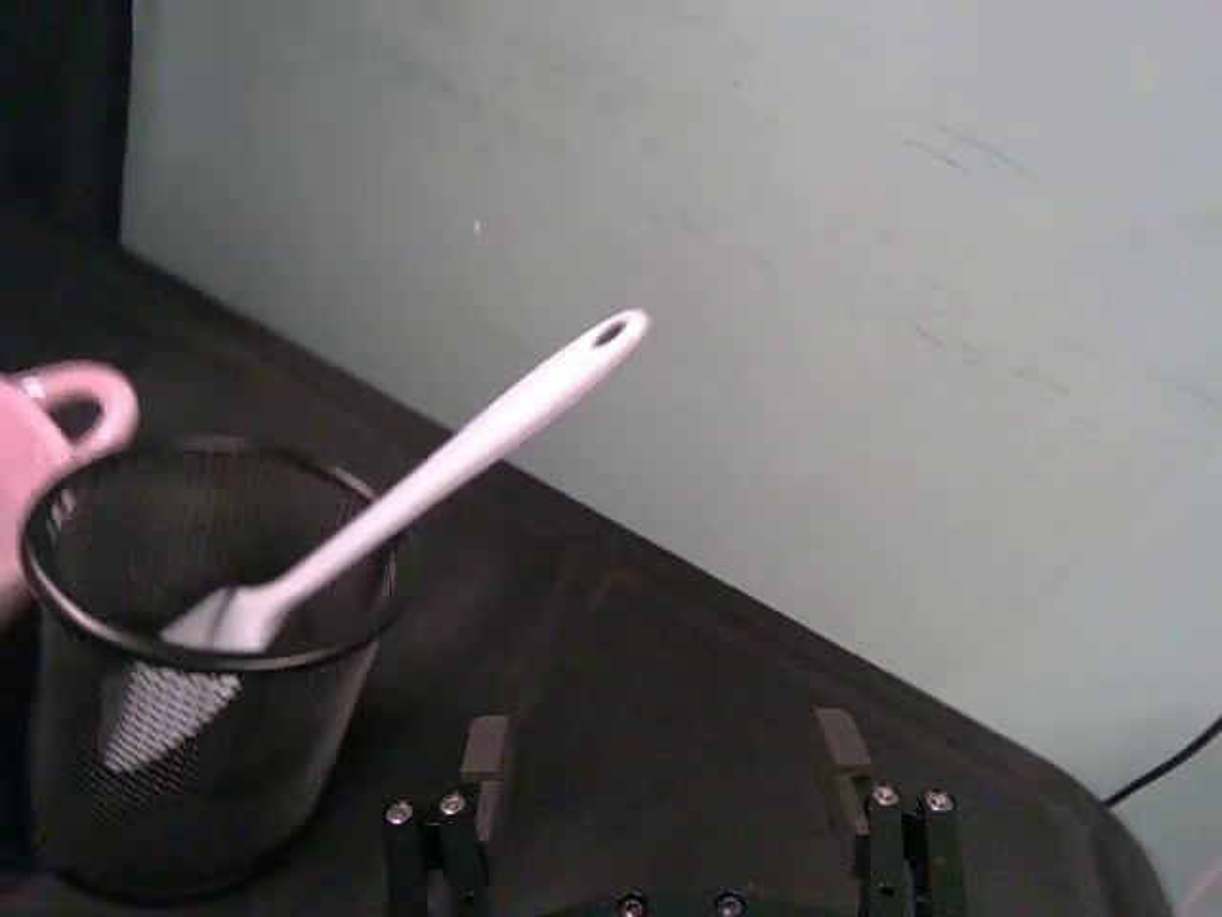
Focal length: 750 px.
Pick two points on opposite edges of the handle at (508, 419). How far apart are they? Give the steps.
Physical size: about 14.1 cm
Edges: (268, 601), (648, 315)
Size in pixels = sqrt((648 - 268)^2 + (601 - 315)^2) = 476 px
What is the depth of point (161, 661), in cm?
15.8
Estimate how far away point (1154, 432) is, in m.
0.636
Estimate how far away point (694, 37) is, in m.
0.631
